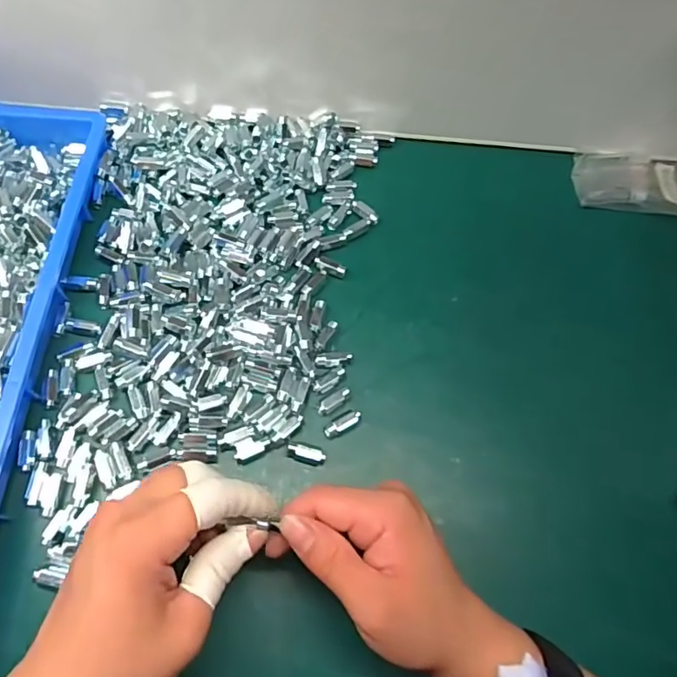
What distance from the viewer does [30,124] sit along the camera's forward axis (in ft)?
1.459

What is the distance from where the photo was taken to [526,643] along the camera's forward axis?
327mm

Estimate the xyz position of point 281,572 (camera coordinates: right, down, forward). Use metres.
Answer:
(-0.041, 0.156, 0.383)

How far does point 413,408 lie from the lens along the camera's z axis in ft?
1.432

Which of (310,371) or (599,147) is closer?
(310,371)

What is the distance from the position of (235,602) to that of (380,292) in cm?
24.9

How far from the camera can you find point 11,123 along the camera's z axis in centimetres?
44.0

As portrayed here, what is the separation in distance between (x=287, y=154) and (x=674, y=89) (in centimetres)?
33.8

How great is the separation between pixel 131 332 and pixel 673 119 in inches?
20.22

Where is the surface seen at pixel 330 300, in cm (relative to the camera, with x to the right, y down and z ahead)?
(-0.8, -3.3, 44.9)

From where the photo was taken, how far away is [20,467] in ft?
1.187

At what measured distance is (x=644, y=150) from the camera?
1.785 feet

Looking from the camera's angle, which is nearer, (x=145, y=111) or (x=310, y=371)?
(x=310, y=371)

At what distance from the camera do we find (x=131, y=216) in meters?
0.447

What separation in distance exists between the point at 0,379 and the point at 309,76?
36.3 cm

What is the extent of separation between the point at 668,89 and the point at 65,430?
56.7 cm

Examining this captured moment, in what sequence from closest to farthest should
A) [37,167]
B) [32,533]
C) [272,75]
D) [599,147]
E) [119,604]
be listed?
[119,604], [32,533], [37,167], [272,75], [599,147]

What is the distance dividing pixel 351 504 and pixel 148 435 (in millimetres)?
157

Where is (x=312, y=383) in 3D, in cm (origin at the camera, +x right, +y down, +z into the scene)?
(-2.2, 3.3, 41.6)

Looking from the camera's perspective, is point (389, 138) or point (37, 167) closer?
point (37, 167)

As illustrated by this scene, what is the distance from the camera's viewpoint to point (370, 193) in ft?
1.625

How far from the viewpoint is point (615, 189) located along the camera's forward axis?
510mm

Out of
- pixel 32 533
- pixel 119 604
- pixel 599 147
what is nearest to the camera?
pixel 119 604
